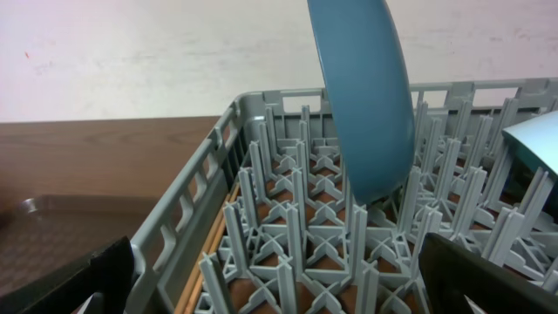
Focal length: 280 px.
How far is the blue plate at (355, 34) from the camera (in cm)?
16.4
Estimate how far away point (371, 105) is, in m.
0.168
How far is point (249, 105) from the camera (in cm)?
46.3
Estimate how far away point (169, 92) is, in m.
0.647
